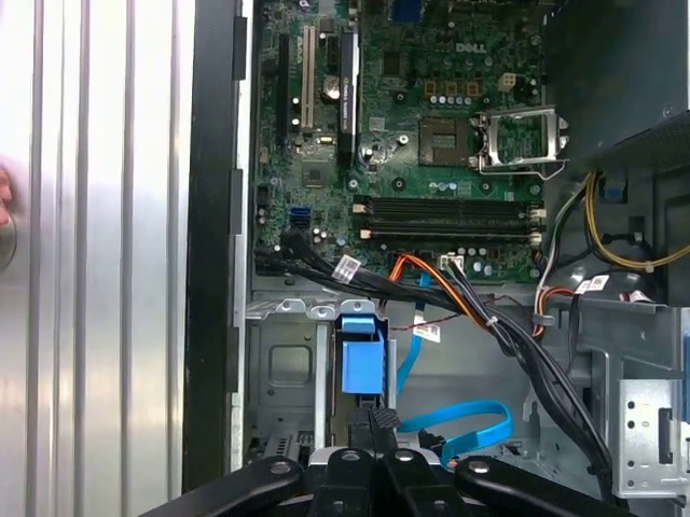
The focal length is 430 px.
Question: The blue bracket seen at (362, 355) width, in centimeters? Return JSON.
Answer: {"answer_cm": 2.1}

